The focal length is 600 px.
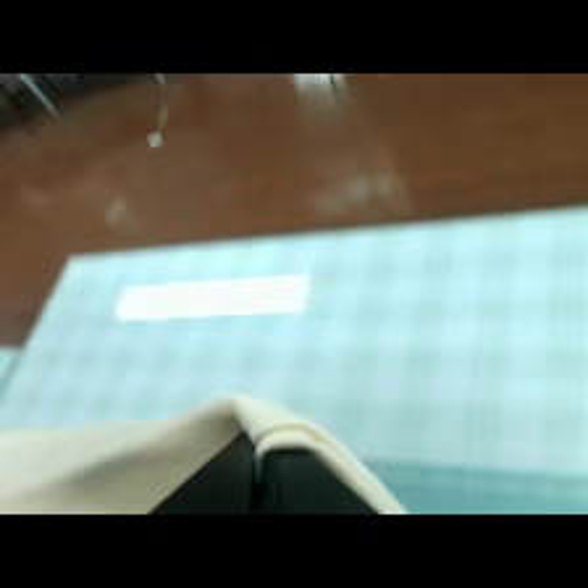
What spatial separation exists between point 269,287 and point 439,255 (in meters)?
0.247

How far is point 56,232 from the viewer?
122.7cm

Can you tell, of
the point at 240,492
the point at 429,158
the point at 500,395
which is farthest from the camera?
the point at 429,158

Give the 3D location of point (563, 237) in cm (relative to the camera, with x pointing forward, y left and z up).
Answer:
(74.8, -38.1, 11.1)

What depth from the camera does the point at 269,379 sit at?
80.6 cm

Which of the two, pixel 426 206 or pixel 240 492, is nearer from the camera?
pixel 240 492

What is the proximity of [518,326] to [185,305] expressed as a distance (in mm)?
488

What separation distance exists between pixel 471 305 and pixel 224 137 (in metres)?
0.632

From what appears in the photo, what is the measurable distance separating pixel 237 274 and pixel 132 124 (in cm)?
59.3

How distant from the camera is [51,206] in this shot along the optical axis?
1292 mm

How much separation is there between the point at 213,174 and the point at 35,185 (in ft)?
1.641

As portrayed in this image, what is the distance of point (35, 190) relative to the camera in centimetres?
135.9

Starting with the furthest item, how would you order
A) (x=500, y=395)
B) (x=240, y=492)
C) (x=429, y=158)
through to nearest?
(x=429, y=158), (x=500, y=395), (x=240, y=492)

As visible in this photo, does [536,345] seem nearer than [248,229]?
Yes

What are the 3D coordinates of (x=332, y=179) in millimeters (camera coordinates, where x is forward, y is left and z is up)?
(973, -124, 238)

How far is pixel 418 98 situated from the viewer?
993 millimetres

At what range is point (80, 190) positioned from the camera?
1.281m

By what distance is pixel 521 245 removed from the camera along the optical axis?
0.766 m

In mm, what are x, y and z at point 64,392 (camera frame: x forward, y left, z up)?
(957, 303, -104)

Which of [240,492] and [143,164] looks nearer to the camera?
[240,492]

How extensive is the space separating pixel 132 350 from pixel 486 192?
1.868 ft

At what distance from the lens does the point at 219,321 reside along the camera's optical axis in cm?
90.2

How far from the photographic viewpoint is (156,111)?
132.5cm
